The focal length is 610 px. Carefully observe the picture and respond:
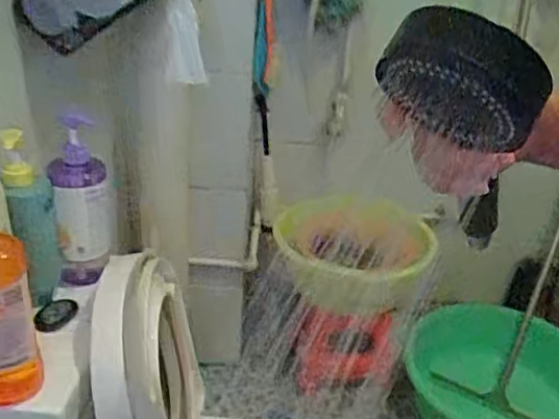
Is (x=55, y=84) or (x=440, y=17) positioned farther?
(x=55, y=84)

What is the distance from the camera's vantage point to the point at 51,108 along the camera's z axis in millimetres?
1046

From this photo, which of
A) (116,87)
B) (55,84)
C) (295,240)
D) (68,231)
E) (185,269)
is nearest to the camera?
(68,231)

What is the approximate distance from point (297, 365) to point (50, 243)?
126.1 centimetres

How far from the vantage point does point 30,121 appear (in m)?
1.077

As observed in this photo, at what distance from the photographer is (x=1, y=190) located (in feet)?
2.573

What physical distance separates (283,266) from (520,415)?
82.9 cm

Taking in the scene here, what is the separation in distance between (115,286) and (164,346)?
0.135m

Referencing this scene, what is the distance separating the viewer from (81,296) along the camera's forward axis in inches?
36.26

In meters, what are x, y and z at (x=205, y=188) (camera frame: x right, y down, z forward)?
(-0.213, -0.062, 1.779)

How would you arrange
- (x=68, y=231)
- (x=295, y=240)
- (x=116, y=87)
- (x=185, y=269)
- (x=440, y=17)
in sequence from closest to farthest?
(x=440, y=17)
(x=68, y=231)
(x=116, y=87)
(x=185, y=269)
(x=295, y=240)

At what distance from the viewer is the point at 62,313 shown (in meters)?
0.851

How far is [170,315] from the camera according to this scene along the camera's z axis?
0.954 metres

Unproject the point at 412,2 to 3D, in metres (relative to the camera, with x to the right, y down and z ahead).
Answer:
(0.532, -0.827, 2.421)

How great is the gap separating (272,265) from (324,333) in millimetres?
345

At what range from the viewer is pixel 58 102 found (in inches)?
40.78

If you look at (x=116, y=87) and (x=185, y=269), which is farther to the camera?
(x=185, y=269)

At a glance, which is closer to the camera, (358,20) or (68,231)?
(68,231)

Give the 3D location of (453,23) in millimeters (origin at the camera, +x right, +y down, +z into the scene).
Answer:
(87, -93, 302)

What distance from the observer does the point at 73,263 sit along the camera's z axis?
36.37 inches

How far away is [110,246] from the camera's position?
940 millimetres

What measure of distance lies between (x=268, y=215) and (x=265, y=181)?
0.423 ft

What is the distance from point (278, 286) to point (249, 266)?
0.129 m
